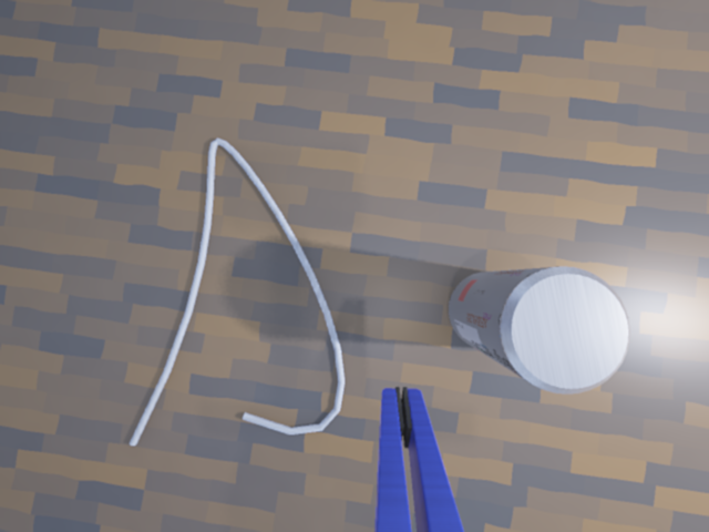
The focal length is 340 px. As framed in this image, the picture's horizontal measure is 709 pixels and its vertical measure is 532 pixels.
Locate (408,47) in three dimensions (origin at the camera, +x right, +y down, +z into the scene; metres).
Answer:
(0.049, -0.198, 0.307)

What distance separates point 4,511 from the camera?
0.30 m

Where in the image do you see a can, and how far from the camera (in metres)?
[544,325], 0.174 metres

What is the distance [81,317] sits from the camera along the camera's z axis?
30.8 centimetres

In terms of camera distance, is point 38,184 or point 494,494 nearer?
point 494,494

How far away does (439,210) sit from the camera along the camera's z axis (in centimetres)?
30.0

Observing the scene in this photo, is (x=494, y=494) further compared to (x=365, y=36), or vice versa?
(x=365, y=36)

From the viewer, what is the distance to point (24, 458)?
0.998 feet

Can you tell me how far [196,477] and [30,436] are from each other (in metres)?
0.16

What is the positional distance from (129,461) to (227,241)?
0.699 feet

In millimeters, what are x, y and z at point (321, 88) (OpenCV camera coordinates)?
(-30, -161, 308)

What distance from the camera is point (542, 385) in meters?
0.17

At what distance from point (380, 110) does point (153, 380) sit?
1.035ft

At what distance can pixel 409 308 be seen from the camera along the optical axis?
297 millimetres

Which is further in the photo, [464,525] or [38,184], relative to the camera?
[38,184]

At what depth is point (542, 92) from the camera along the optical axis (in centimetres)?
30.1

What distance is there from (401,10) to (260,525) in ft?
1.55

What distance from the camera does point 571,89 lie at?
0.985 feet
